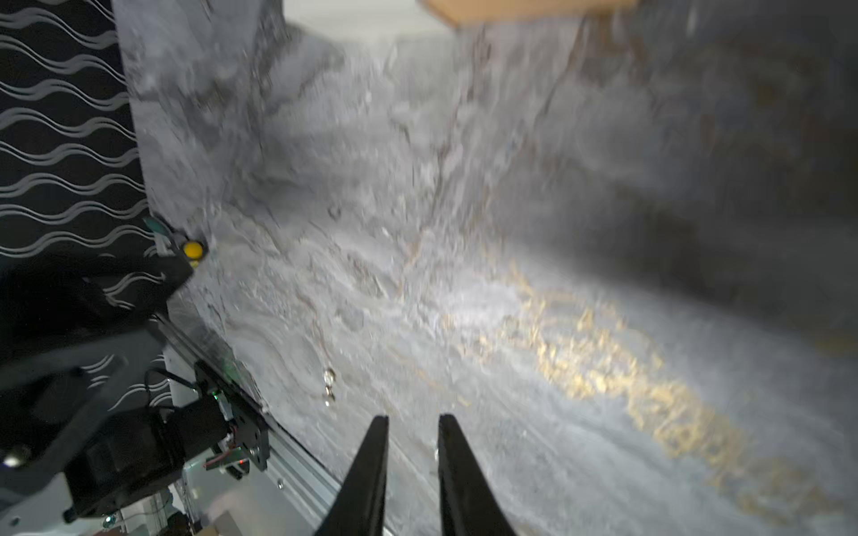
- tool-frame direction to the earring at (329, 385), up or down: Down.
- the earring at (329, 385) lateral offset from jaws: 8.0 cm left.
